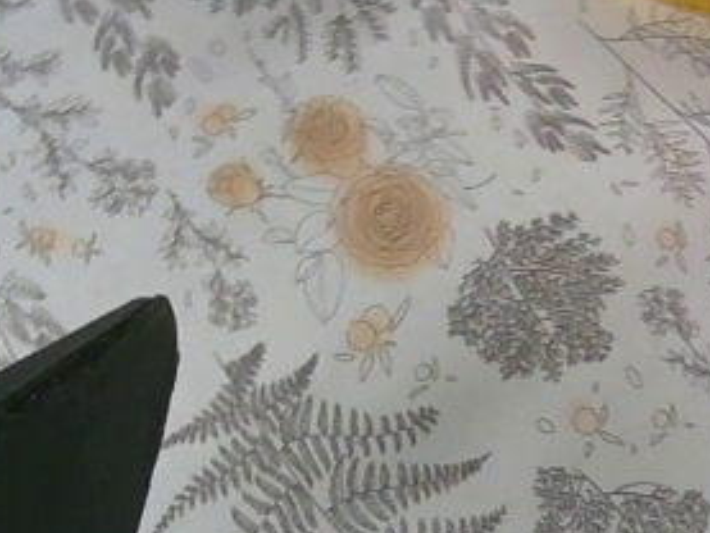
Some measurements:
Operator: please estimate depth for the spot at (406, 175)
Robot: 36.6 cm
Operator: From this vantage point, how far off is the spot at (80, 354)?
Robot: 12.1 cm
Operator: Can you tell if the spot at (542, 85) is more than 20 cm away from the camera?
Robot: yes
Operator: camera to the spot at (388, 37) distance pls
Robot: 38.2 cm
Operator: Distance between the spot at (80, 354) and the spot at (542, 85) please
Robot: 28.2 cm
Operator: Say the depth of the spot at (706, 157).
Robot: 36.0 cm
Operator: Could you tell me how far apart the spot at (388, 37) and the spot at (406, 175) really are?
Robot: 5.8 cm
